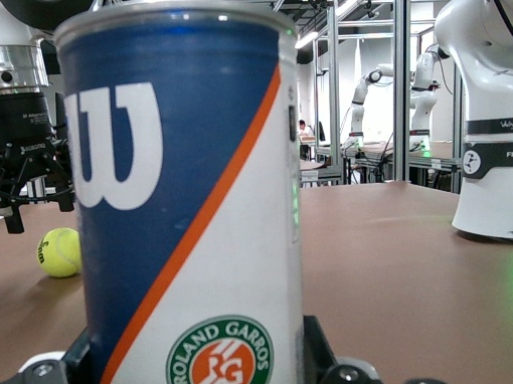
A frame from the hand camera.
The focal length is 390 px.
need the TCP aimed at the can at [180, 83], camera frame up or down?
up

What's the approach-axis offset to the ball from the fingertips?
36.0 cm

Test item: indicate whether the ball is located left or right of the gripper.
left

